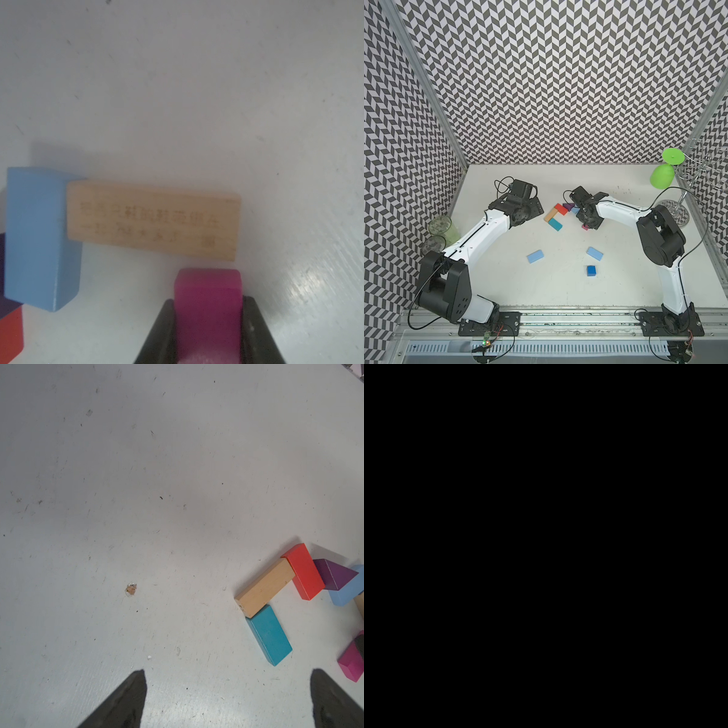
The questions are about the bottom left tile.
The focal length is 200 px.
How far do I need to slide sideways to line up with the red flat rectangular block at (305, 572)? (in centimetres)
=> Right by 11.4 centimetres
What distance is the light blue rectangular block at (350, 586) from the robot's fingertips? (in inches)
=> Roughly 10.0 inches
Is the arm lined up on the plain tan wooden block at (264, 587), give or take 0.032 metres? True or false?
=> False
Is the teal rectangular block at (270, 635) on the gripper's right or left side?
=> Right
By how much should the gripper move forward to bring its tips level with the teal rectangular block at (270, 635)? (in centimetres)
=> Roughly 10.5 centimetres
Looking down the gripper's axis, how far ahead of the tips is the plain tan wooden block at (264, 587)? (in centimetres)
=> Roughly 12.9 centimetres
